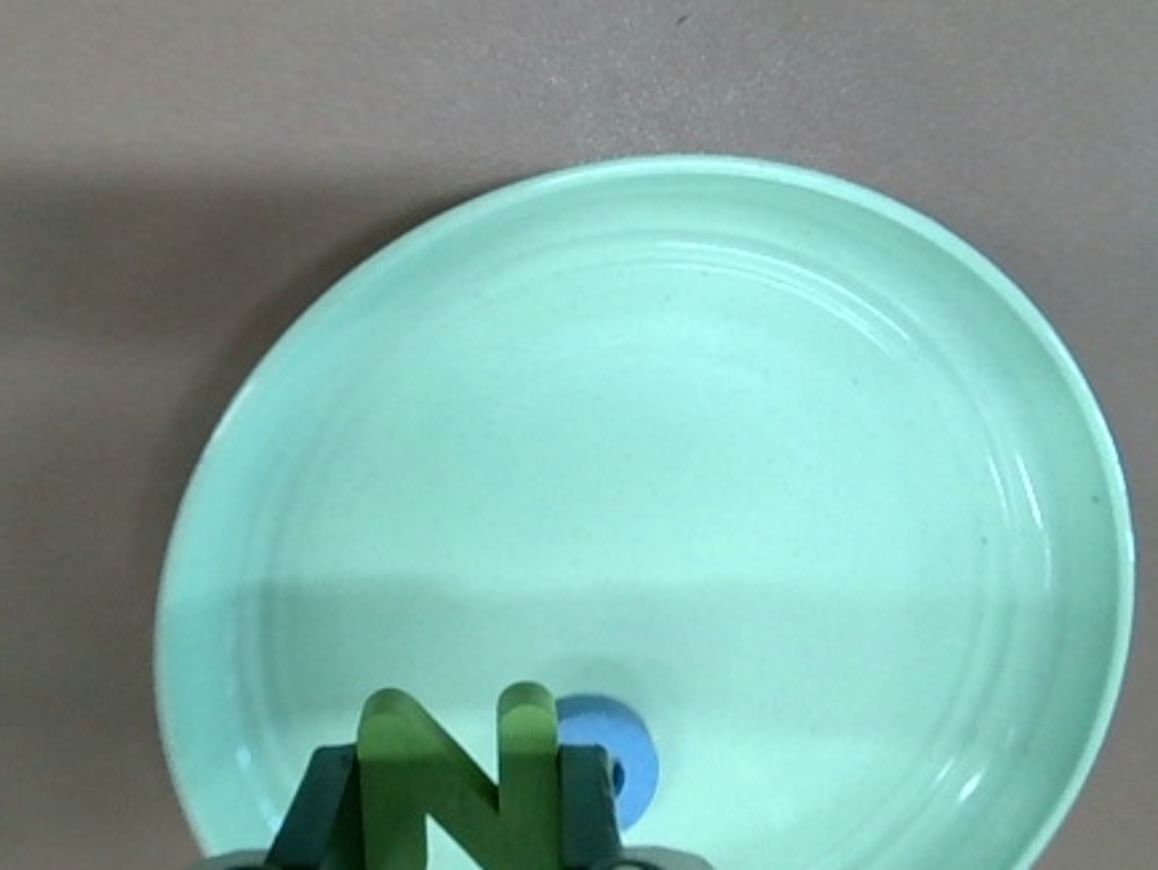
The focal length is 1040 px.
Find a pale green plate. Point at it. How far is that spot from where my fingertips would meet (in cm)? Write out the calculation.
Where the fingertips would meet: pixel (458, 801), depth ≈ 16.4 cm
Pale green plate: pixel (700, 441), depth ≈ 21.7 cm
Ahead = object depth − fingertip depth = 21.7 − 16.4 = 5.3 cm
Right of the fingertips ≈ 4.7 cm
Down from the fingertips ≈ -5.6 cm
Distance = √(ahead² + right² + down²) = √(5.3² + 4.7² + (-5.6)²) = 9.0 cm
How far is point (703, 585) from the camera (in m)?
0.225
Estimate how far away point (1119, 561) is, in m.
0.210
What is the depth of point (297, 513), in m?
0.209
